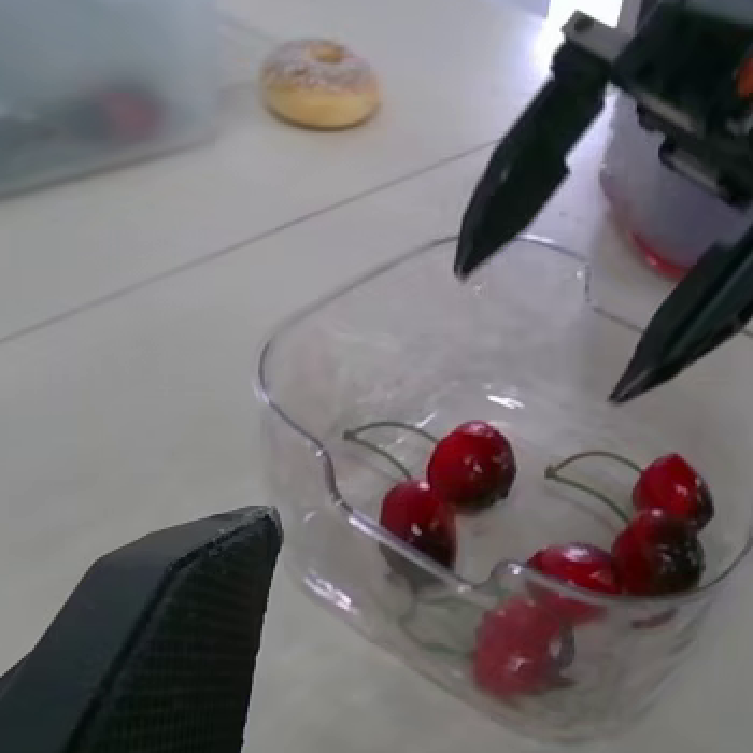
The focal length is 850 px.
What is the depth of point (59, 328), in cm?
35.5
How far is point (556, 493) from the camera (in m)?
0.328
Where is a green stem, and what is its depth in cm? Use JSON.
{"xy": [349, 437], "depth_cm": 32.2}
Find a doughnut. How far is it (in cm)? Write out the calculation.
Position in the image: (321, 84)
Edges: (261, 83), (377, 83)
Apparent size = 377 − 261 = 116 px
Real size ≈ 7.6 cm
Distance = focal length × real size / apparent size = 850 × 7.6 / 116 = 55.7 cm
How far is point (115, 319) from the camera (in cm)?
36.7
